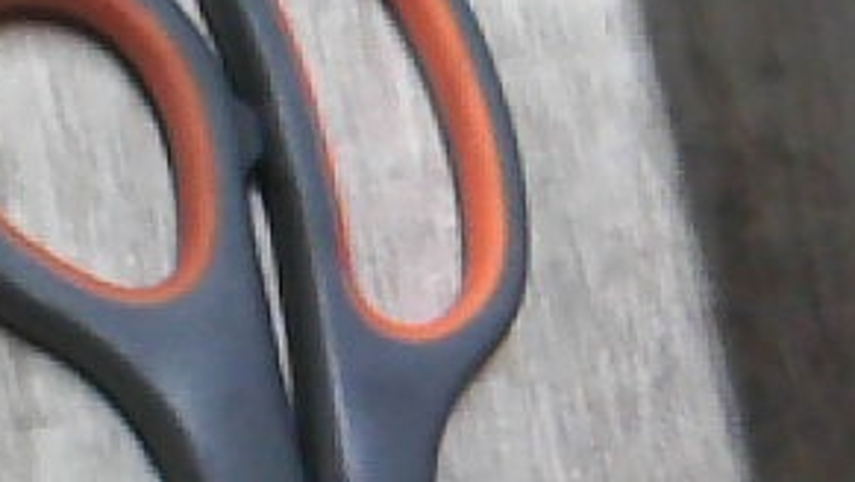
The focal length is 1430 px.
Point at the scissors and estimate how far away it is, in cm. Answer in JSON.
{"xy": [268, 465], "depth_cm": 17.1}
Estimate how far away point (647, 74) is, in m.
0.225
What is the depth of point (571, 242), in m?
0.209
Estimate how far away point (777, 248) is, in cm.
22.7
